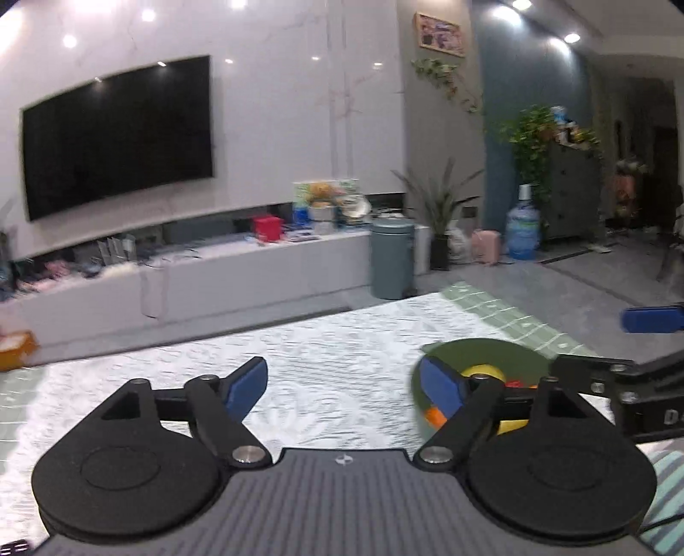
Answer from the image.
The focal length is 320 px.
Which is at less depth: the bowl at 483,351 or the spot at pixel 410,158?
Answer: The bowl at 483,351.
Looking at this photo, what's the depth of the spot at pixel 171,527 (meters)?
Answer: 0.04 metres.
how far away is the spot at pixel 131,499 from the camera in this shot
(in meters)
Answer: 0.04 metres.
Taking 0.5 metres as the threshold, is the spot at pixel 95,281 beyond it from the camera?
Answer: Yes.
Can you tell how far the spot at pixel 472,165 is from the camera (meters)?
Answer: 2.17 metres.
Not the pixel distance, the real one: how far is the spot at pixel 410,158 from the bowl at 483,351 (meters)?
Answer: 1.86 metres.
